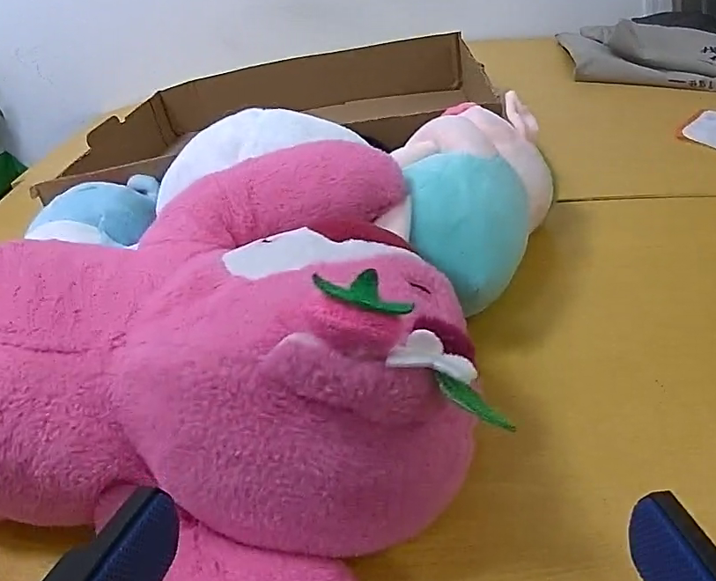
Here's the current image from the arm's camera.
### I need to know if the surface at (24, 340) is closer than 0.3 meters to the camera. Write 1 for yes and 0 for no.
1

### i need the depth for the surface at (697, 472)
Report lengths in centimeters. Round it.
Approx. 21 centimeters.

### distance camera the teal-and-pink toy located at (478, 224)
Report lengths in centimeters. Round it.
Approx. 28 centimeters.

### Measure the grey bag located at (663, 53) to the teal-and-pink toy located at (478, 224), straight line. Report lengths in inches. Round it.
Approx. 26 inches.

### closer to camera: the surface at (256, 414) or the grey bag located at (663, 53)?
The surface at (256, 414).

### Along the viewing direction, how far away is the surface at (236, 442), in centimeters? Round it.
Approx. 16 centimeters.

